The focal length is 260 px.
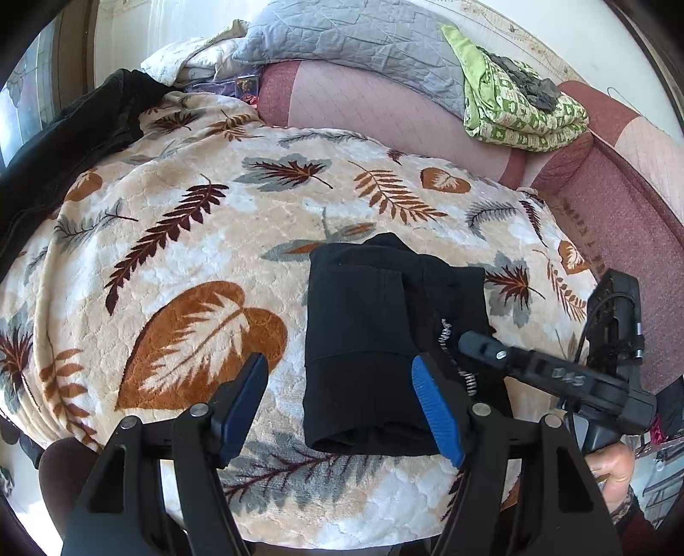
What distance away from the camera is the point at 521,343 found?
10.61 inches

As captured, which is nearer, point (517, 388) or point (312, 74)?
point (517, 388)

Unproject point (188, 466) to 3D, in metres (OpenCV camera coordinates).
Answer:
(-0.041, 0.048, 0.049)

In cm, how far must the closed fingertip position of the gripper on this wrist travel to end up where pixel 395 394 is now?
6.1

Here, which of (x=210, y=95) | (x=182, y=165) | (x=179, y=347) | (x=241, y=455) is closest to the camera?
(x=241, y=455)

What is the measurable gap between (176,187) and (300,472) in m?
0.366

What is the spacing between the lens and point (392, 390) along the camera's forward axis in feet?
0.538

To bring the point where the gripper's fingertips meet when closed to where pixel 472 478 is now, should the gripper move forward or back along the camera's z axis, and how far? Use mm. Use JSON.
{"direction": "back", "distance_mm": 83}

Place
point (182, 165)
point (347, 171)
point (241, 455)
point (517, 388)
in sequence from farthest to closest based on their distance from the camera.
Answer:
point (347, 171) > point (182, 165) > point (517, 388) > point (241, 455)

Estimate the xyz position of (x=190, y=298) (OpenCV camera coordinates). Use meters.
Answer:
(-0.138, 0.011, 0.213)

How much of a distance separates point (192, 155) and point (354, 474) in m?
0.466

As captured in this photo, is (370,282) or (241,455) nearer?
(241,455)

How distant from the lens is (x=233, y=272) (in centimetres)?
24.4

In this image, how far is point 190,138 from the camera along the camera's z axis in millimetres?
377

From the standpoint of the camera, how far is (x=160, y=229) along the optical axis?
9.88 inches

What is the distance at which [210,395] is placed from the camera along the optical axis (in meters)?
0.168

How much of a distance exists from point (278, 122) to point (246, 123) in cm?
8.7

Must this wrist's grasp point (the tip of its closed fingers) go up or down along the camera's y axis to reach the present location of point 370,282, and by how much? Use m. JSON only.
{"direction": "up", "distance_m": 0.038}

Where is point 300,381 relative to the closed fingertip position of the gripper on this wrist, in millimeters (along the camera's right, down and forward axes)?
(-31, 39, 63)

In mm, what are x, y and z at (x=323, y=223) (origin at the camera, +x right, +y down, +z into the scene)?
(-21, -78, 318)

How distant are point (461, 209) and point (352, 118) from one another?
34.7cm

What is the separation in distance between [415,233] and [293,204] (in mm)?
171

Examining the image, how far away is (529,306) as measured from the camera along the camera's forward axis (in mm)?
315

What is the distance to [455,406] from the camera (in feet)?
0.255

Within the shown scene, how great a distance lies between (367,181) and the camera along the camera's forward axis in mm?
411

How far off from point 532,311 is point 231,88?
79.8 cm

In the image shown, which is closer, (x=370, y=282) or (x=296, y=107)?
(x=370, y=282)
